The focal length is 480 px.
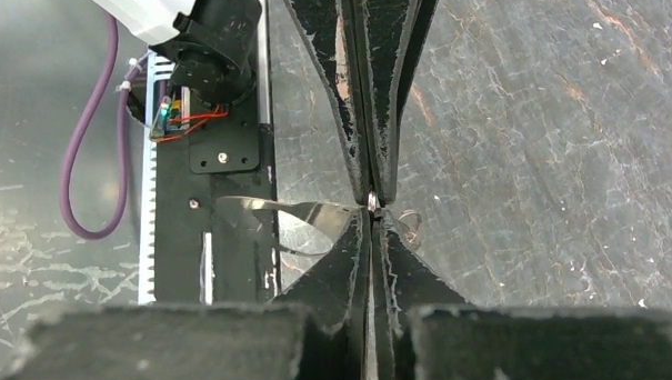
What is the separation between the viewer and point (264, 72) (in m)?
0.52

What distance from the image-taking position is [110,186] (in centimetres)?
49.2

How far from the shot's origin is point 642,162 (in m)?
0.48

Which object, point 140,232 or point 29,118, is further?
point 29,118

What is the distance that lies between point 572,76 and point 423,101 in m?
0.17

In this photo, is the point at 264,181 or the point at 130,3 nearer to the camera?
the point at 130,3

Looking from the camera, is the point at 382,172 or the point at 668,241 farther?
the point at 668,241

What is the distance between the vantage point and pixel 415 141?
1.632 feet

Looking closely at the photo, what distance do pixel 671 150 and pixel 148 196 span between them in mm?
548

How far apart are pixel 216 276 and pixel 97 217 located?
13.1cm

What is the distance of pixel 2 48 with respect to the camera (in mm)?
533

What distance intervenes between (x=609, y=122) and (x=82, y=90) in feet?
1.85

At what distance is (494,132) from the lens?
497mm

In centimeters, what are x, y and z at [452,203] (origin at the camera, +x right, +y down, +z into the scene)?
(11.9, 1.4, 48.1)

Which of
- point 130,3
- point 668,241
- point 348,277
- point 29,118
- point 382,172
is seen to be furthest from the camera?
point 29,118

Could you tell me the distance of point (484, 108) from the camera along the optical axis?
1.656ft

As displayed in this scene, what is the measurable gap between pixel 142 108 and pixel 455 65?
1.108 ft

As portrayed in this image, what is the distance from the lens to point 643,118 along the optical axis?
1.630 feet

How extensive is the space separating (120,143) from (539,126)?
43.4 centimetres

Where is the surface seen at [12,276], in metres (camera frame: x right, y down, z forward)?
(-0.297, 0.079, 0.473)

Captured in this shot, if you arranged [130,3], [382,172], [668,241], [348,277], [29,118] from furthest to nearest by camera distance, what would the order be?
[29,118], [668,241], [130,3], [382,172], [348,277]

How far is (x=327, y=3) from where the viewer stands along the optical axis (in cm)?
11.4

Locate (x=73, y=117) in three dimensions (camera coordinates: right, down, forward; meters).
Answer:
(-0.267, -0.075, 0.511)
